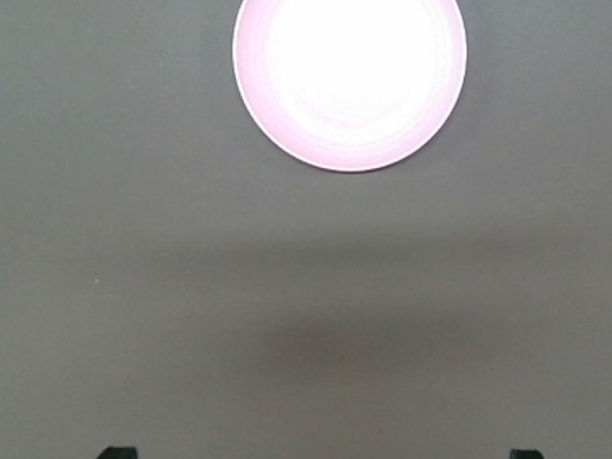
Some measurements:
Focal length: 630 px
The distance from the camera to pixel (x=113, y=84) is 0.574 meters.
In camera coordinates, pixel (x=68, y=81) has a depth of 0.578 meters.
The camera depth at pixel (x=149, y=92) is 0.572 meters.
